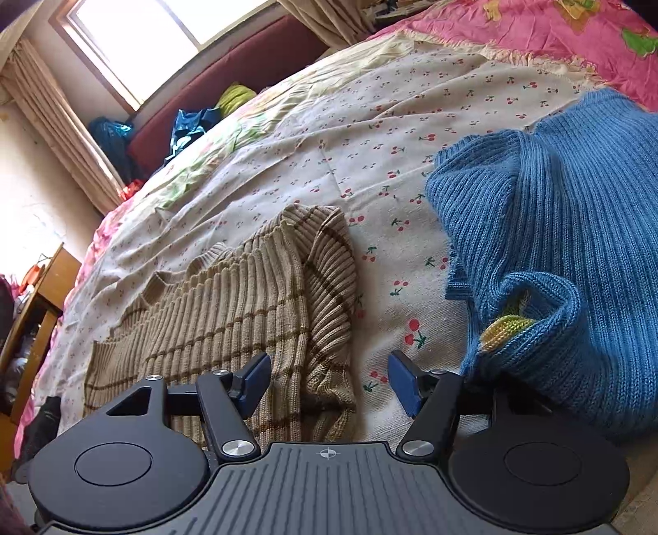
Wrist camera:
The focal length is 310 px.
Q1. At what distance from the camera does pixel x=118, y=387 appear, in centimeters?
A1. Roughly 27.1 cm.

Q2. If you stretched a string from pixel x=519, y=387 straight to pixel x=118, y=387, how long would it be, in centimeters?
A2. The distance is about 36.3 cm.

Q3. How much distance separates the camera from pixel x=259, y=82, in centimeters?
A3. That's 167.3 cm.

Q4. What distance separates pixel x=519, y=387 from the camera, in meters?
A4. Estimated at 0.071 m.

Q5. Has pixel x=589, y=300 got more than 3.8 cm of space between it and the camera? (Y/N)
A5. Y

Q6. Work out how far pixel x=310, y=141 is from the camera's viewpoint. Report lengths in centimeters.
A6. I'd say 39.2 cm.

